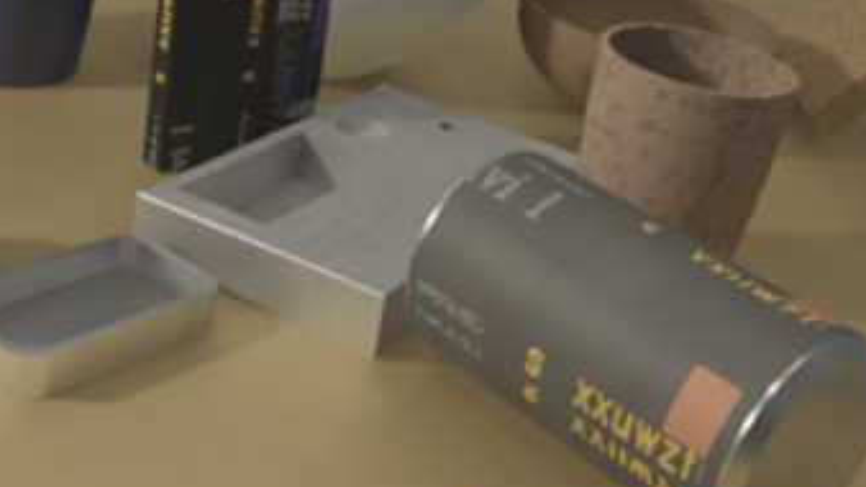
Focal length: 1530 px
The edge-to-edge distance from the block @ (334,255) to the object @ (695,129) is 0.009 metres.
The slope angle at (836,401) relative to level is 90°.
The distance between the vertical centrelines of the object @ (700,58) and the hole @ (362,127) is 0.111 metres.
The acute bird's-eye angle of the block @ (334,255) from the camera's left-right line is 62°.
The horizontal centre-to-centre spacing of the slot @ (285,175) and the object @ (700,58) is 0.129 metres.
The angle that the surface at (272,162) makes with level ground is 89°.
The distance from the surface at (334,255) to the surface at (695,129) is 0.121 metres.
